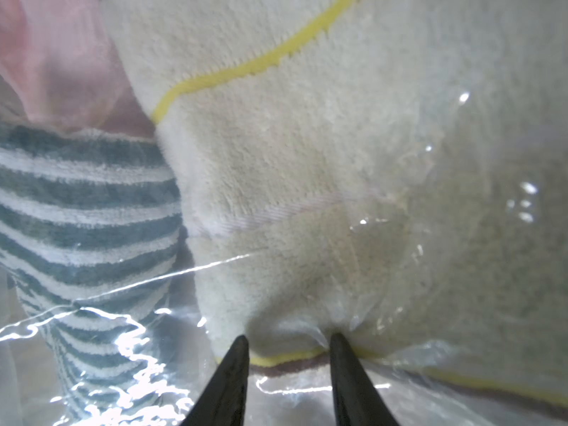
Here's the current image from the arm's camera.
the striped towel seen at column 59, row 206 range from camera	0.088 meters
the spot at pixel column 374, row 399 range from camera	0.063 meters
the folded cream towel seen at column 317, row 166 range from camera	0.078 meters
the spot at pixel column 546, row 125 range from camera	0.054 meters
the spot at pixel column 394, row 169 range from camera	0.071 meters
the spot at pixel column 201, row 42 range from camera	0.076 meters
